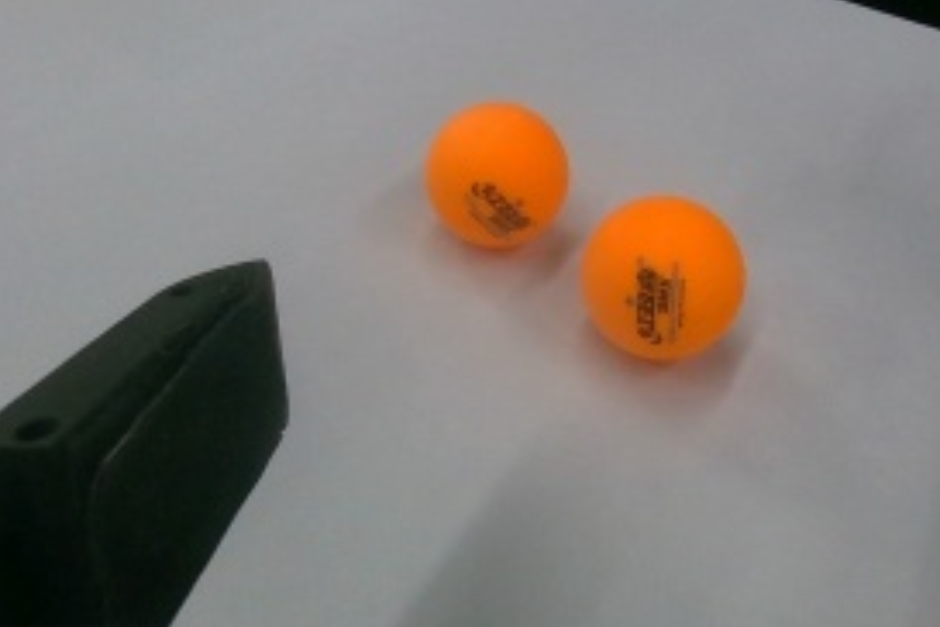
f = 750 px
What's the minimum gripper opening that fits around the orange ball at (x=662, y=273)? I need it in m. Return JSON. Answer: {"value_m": 0.038}
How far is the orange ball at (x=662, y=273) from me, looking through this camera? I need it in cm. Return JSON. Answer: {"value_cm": 16.7}
